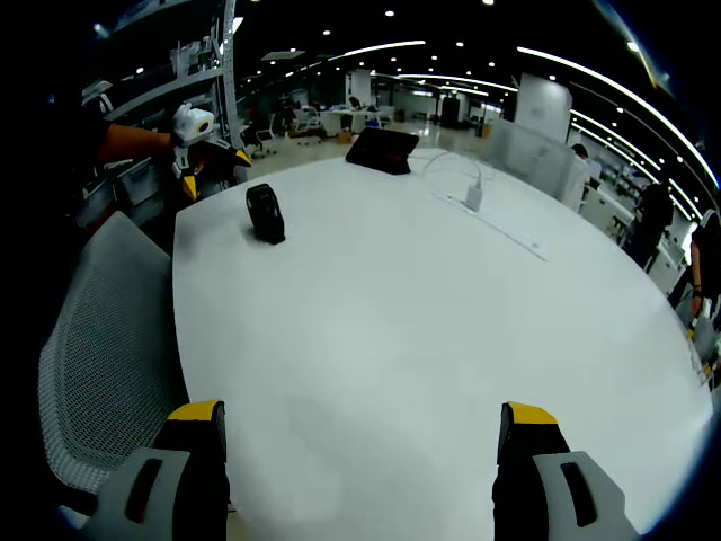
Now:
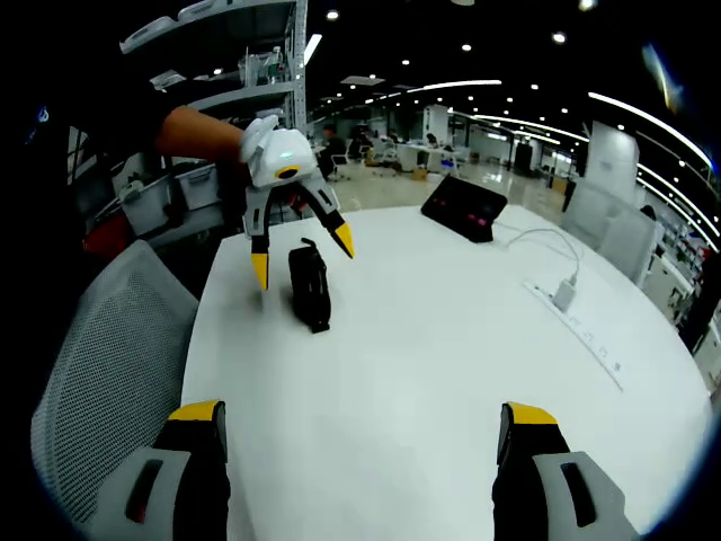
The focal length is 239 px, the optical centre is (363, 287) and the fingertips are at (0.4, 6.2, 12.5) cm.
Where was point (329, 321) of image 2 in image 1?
[285, 234]
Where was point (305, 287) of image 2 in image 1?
[264, 210]
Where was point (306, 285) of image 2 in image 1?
[264, 208]
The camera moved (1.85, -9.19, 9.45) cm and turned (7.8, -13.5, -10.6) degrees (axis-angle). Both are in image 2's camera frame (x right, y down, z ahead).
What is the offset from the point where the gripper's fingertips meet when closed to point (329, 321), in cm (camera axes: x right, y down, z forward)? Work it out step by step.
Match in image 1: (285, 234)
Lens distortion: small
With the camera's turn undone = (285, 234) rotated by (-7.8, 13.5, 10.6) degrees = (352, 261)
Shift in y = 261 − 321 = -60 px
Pixels from centre = 261 − 287 = -26 px
Depth = (focal length × move down − pixels from centre × move ahead) / shift = (239 × (-9.19) − (-26) × 9.45) / (-60) = (-2196.41 − (-245.7)) / (-60) = -1950.71 / (-60) = 32.5 cm
Right of the camera = (x − centre x) × depth / focal length = (329 − 363) × 32.5 / 239 = -4.6 cm
Down from the camera = (y − centre y) × depth / focal length = (321 − 287) × 32.5 / 239 = 4.6 cm
Offset = (right, down, depth) − fingertips = (-4.6, 4.6, 32.5) − (0.4, 6.2, 12.5) = (-5.0, -1.6, 20.0) cm
If I closed now, would that point be between the fingertips? no
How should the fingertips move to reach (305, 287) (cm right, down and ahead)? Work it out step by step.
Match in image 1: (264, 210)
Lens distortion: too large to triangulate
Depth ≈ 29.7 cm
Right of the camera = (x − centre x) × depth / focal length = (305 − 363) × 29.7 / 239 = -7.2 cm
Down from the camera = (y − centre y) × depth / focal length = (287 − 287) × 29.7 / 239 = 0.0 cm
Offset = (right, down, depth) − fingertips = (-7.2, 0.0, 29.7) − (0.4, 6.2, 12.5) = (-7.6, -6.2, 17.2) cm
If I closed now, would that point be between the fingertips? no
